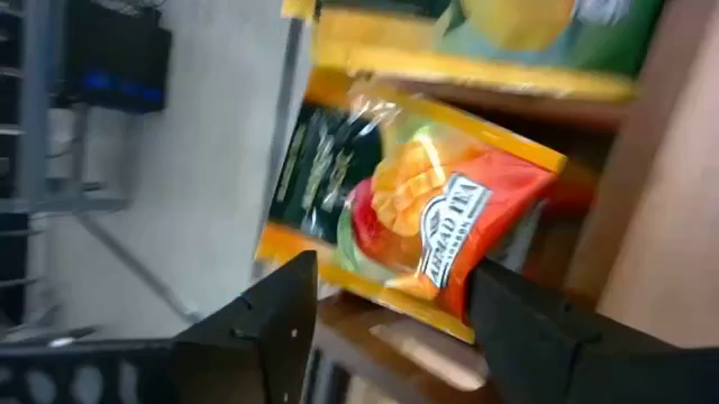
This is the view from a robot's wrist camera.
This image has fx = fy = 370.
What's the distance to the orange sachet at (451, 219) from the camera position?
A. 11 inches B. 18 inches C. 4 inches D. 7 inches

C

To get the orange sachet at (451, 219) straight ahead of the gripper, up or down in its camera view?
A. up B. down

A

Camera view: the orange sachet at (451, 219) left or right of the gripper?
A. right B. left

A

